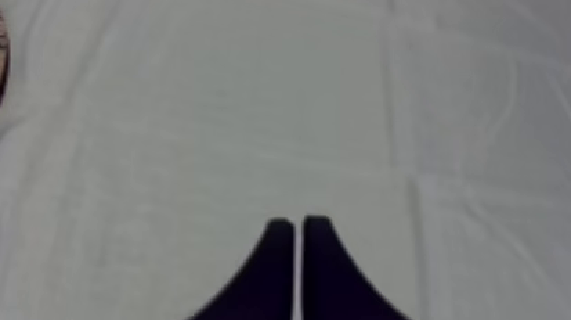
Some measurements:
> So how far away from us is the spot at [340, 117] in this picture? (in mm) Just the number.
376
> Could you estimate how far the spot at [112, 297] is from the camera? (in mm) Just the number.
262
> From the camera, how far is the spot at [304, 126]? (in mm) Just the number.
363
